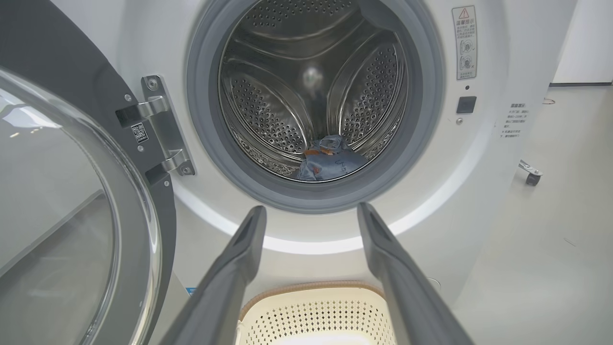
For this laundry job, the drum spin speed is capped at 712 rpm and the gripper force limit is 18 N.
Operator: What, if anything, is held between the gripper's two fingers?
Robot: The gripper is not holding anything.
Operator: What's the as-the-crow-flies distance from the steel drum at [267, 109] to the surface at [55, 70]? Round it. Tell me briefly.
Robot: Looks like 50 cm.
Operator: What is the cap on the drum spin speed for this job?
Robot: 712 rpm
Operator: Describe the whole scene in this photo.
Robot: A white front-loading washing machine stands with its round door open to the left, and a bluish piece of fabric lies at the bottom of its drum. Two grey gripper fingers point toward the opening, with a pale perforated basket below. A light-coloured floor is visible on the right.
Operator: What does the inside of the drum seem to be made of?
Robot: Shiny perforated metal
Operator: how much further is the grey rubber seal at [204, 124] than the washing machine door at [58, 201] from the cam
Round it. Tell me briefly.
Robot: My estimate is 14 cm.
